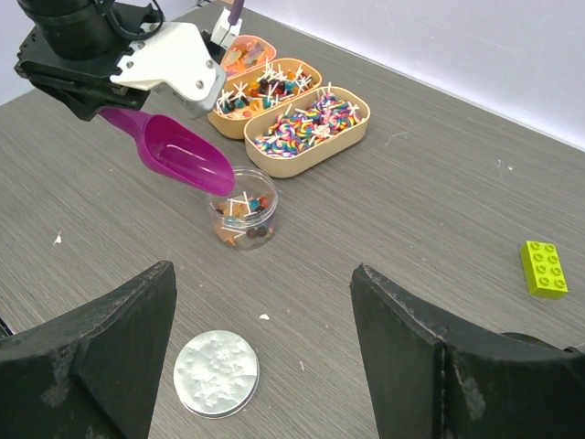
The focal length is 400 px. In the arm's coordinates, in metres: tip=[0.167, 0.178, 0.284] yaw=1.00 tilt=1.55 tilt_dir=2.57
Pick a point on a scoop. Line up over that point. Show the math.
Scoop: at (180, 152)
Where the gripper would land: (268, 428)
Error right in the image ≈ -0.095 m
Error up in the image ≈ 0.253 m
Image right, in the arm's axes = (cos(yaw), sin(yaw)) = (cos(1.00), sin(1.00)) = (0.540, 0.841)
Image up, in the arm's axes = (-sin(yaw), cos(yaw)) = (-0.841, 0.540)
Move = error right × image right + error up × image up = -0.095 × (0.540, 0.841) + 0.253 × (-0.841, 0.540) = (-0.264, 0.057) m
Target = tip + move = (0.167, 0.178) + (-0.264, 0.057) = (-0.097, 0.235) m
Length of the move = √((-0.264)² + 0.057²) = 0.270 m
Lined up to begin with (within 0.02 m)? 0.270 ≥ 0.02, so no
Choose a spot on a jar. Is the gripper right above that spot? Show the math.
Jar: at (244, 197)
Where the gripper would land: (268, 428)
Error right in the image ≈ -0.028 m
Error up in the image ≈ 0.253 m
Image right, in the arm's axes = (cos(yaw), sin(yaw)) = (cos(1.00), sin(1.00)) = (0.540, 0.841)
Image up, in the arm's axes = (-sin(yaw), cos(yaw)) = (-0.841, 0.540)
Move = error right × image right + error up × image up = -0.028 × (0.540, 0.841) + 0.253 × (-0.841, 0.540) = (-0.228, 0.113) m
Target = tip + move = (0.167, 0.178) + (-0.228, 0.113) = (-0.061, 0.291) m
Length of the move = √((-0.228)² + 0.113²) = 0.254 m
Lined up (within 0.02 m)? 0.254 ≥ 0.02, so no
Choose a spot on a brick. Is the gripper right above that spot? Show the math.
Brick: at (545, 268)
Where the gripper would land: (268, 428)
Error right in the image ≈ 0.313 m
Error up in the image ≈ 0.156 m
Image right, in the arm's axes = (cos(yaw), sin(yaw)) = (cos(1.00), sin(1.00)) = (0.540, 0.841)
Image up, in the arm's axes = (-sin(yaw), cos(yaw)) = (-0.841, 0.540)
Move = error right × image right + error up × image up = 0.313 × (0.540, 0.841) + 0.156 × (-0.841, 0.540) = (0.038, 0.347) m
Target = tip + move = (0.167, 0.178) + (0.038, 0.347) = (0.205, 0.525) m
Length of the move = √(0.038² + 0.347²) = 0.349 m
Lined up (within 0.02 m)? 0.349 ≥ 0.02, so no
